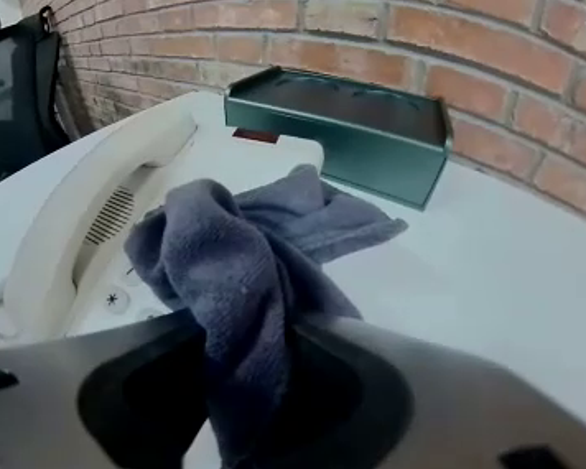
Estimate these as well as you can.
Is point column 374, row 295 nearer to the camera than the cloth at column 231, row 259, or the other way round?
I'd say the cloth at column 231, row 259.

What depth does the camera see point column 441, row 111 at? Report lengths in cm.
Around 24 centimeters.

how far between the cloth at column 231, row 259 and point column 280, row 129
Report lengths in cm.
Around 20 centimeters.

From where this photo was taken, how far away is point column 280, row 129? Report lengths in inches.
Its depth is about 10 inches.

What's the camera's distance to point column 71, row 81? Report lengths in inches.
It's roughly 33 inches from the lens.

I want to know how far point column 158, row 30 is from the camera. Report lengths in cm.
Looks like 40 centimeters.

